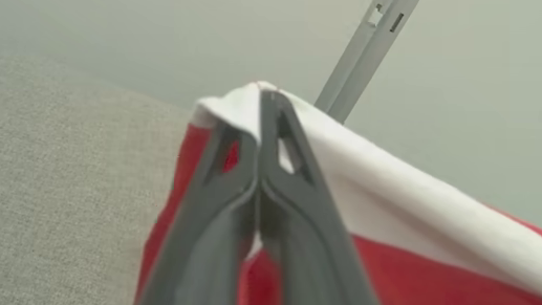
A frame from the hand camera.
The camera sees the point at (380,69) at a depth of 0.800 m.
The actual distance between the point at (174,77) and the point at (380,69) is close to 0.319 m.
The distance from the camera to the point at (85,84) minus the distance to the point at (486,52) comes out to -0.356 m.
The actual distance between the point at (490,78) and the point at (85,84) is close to 0.650 m.
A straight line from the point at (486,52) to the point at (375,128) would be 0.209 m long.
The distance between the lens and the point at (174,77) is 0.758 m.
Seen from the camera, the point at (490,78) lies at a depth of 0.833 m.
